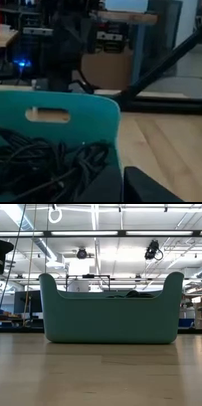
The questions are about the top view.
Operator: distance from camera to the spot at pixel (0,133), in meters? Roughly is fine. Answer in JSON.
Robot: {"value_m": 0.38}
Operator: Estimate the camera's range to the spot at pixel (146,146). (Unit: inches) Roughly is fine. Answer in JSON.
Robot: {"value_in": 24}
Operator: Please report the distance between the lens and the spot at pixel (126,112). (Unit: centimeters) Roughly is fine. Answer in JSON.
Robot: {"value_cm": 78}
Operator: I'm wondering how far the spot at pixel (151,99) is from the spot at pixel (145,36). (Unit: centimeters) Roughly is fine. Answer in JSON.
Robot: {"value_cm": 174}
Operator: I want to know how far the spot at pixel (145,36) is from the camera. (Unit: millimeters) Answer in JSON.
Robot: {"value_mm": 2490}
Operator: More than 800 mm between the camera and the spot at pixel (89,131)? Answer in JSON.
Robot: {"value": false}
